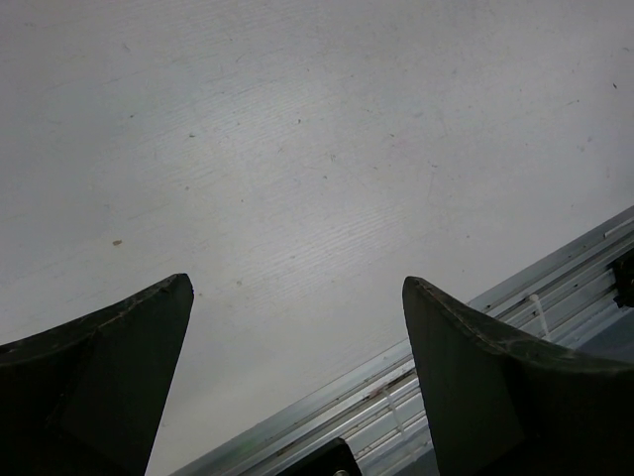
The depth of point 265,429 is 375 mm.
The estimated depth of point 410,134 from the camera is 385 mm.
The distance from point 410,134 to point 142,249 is 272 mm.
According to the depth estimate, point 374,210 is 382 mm from the camera.
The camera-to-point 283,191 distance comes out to 353 mm.
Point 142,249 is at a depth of 321 mm.
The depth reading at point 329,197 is 366 mm.
